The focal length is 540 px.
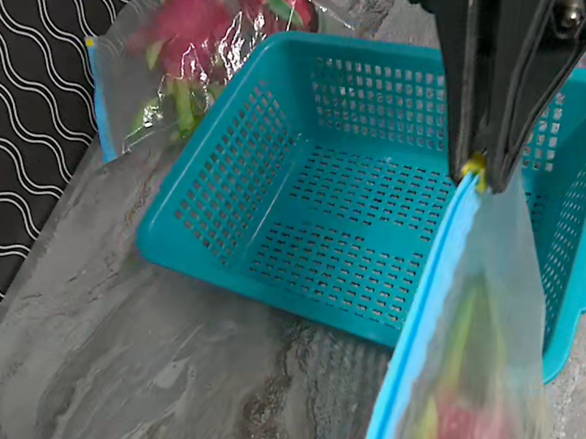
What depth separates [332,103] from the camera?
22.77 inches

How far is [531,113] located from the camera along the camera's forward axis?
192 millimetres

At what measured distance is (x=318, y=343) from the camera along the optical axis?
481 millimetres

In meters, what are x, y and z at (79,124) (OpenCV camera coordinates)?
(-0.267, -0.110, 0.751)

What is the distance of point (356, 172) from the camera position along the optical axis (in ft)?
1.87

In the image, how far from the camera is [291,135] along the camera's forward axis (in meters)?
0.60

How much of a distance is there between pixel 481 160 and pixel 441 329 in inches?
2.99

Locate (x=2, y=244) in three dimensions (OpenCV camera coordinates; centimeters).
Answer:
(-32.2, 3.0, 65.9)

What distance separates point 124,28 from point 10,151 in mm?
183

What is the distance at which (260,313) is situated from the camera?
0.52m

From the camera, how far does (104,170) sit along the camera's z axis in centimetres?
69.3

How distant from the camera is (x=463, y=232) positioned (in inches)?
5.57

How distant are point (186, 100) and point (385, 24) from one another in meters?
0.27

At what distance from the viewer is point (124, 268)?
0.60m

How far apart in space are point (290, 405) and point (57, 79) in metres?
0.49

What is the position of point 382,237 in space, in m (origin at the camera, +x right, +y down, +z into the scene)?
(0.089, 0.018, 0.518)

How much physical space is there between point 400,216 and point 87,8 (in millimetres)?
497
